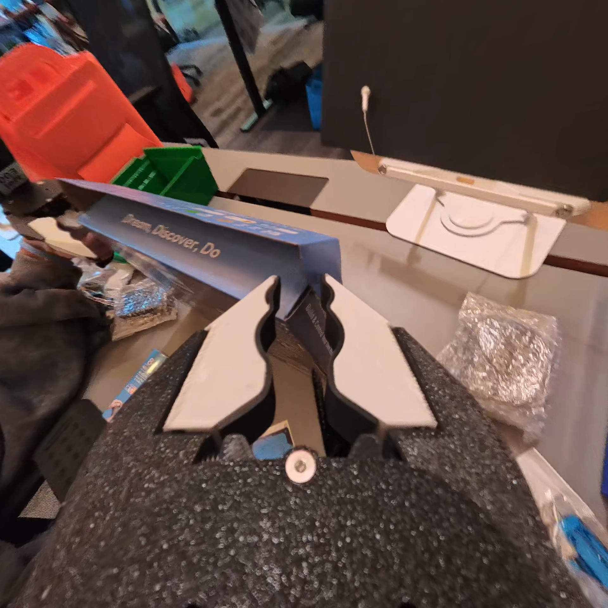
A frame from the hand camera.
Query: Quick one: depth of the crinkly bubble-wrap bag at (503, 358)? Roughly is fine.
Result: 27 centimeters
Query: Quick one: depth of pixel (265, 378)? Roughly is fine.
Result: 7 centimeters
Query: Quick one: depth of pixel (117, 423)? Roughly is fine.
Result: 6 centimeters
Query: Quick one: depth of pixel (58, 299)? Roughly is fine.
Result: 42 centimeters
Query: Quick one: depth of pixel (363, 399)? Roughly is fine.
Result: 7 centimeters
